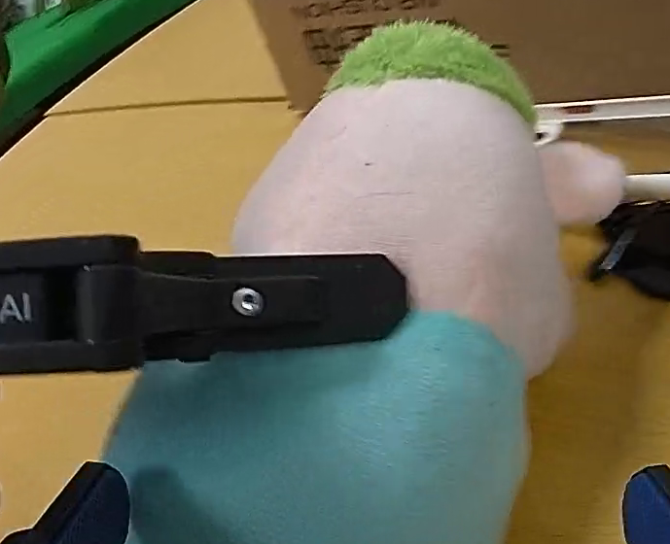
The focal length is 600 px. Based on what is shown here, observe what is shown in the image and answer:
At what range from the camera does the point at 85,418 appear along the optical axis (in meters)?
0.243

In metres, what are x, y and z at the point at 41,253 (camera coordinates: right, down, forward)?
(-0.044, -0.003, 0.081)

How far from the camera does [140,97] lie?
50.2 cm

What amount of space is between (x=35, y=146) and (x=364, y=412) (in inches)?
21.92

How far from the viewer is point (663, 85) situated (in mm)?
236

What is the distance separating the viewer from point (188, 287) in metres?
0.100

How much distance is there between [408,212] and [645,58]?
0.176m

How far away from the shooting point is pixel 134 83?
1.780ft

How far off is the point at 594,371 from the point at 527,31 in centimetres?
17.1

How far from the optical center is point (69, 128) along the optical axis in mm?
538

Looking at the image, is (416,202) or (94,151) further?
(94,151)

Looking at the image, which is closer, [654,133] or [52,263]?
[52,263]

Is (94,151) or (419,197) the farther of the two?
(94,151)

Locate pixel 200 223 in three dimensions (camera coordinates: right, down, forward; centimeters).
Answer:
(-7.2, -2.6, 31.4)

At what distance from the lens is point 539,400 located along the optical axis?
0.177m

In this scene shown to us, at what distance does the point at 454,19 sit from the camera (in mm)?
278

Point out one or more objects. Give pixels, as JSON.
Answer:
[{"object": "black cable", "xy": [658, 227]}]

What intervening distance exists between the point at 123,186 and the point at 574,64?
0.955 ft
